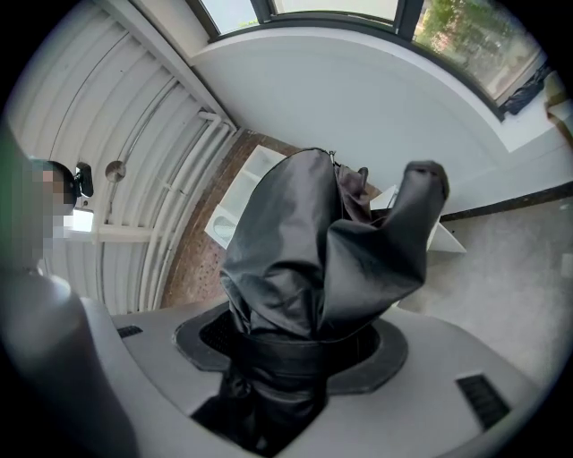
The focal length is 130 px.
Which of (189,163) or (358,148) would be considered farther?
(189,163)

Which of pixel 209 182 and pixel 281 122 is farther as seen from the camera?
pixel 209 182

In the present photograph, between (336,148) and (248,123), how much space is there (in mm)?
1224

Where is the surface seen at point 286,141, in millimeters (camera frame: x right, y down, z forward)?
(-24, -1061, 1498)

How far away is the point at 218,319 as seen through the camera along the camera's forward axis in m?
0.066

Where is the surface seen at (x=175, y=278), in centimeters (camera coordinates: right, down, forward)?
(-182.7, 82.5, 173.3)

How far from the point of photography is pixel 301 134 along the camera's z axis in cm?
120.8

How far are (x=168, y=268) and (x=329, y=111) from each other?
290.5cm

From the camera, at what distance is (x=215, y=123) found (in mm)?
1213

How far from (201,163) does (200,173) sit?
168mm

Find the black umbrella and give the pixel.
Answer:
[305, 250]

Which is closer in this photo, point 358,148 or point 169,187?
point 358,148

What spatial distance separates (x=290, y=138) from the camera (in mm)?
1381

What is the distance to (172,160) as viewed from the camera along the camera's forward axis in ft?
4.388

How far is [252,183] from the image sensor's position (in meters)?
1.470

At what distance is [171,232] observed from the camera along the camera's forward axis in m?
1.565

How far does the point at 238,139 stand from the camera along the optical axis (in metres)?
1.679

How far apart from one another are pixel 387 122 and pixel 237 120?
5.947 feet
